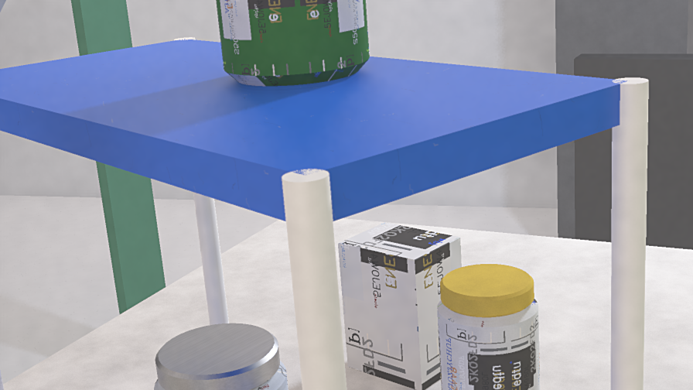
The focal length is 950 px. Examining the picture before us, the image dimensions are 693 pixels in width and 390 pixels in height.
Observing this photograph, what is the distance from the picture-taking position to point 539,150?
0.363 m

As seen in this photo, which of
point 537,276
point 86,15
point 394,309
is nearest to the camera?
point 394,309

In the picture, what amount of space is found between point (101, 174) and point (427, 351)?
1.997 meters

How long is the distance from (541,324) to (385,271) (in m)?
0.194

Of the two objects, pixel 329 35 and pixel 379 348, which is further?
pixel 379 348

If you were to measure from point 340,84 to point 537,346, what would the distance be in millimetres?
301

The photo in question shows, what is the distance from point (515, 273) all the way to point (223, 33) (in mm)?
307

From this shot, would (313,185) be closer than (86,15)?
Yes

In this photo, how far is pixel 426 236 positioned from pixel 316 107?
1.326 feet

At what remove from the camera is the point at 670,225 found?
2.426 meters

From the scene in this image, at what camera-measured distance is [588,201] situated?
2507mm

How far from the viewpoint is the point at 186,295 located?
100.0cm

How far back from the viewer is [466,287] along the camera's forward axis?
2.127 ft

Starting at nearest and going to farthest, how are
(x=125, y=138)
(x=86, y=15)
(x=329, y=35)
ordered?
(x=125, y=138)
(x=329, y=35)
(x=86, y=15)

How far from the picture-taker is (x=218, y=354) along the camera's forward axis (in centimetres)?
53.3

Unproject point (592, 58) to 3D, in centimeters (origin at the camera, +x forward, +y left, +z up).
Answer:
(239.6, -62.2, 34.5)

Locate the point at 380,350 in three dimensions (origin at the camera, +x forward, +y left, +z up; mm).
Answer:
(782, -28, -128)

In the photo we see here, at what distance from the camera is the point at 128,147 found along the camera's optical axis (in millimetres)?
376

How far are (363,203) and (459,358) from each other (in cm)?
36.4

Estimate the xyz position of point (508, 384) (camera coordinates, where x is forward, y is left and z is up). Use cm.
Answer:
(64.5, -11.0, -12.9)

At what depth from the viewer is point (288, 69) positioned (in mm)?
436

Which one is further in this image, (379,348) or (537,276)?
(537,276)

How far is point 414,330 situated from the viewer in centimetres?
75.1
